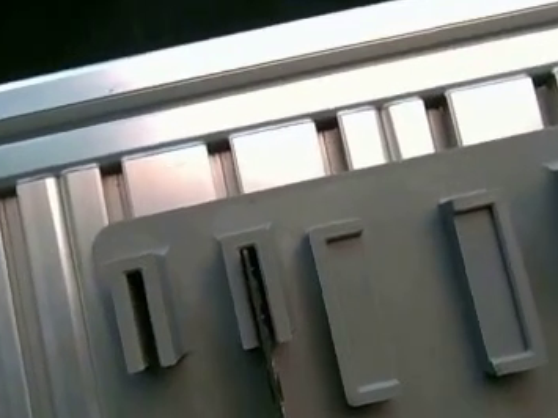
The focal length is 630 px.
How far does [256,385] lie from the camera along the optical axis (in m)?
0.209

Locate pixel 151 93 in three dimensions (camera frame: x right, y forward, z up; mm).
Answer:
(-46, 221, 41)

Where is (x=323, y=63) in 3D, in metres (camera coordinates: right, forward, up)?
(0.015, 0.230, 0.052)

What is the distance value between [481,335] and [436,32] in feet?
0.353

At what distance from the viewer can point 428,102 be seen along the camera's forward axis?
0.768ft

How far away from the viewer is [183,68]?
221 mm

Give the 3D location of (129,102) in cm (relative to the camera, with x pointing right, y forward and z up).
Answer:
(-5.4, 22.1, 3.8)

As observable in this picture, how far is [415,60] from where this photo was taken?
23.1 cm

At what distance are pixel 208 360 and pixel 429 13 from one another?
0.478ft

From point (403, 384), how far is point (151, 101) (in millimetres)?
132

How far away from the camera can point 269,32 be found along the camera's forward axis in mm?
225

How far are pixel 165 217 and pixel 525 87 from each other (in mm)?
136

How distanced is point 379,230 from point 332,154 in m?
0.032

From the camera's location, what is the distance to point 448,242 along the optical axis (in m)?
0.218

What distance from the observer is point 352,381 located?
0.658 feet

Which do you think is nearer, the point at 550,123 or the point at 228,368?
the point at 228,368

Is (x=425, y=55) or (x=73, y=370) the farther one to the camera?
(x=425, y=55)

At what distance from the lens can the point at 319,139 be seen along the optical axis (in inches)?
9.00

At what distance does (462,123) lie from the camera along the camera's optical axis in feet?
0.754

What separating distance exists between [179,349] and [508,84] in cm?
14.8
